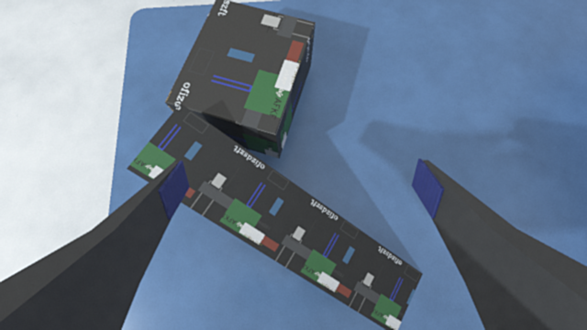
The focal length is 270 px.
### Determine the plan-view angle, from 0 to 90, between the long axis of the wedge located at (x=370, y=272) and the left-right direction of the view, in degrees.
32

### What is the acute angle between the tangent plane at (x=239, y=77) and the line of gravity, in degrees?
90

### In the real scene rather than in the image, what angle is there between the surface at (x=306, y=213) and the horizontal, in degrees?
20

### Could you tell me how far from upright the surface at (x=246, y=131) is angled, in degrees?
0

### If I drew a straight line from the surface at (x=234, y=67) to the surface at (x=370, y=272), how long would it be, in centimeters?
17

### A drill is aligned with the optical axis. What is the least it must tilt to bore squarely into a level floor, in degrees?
17

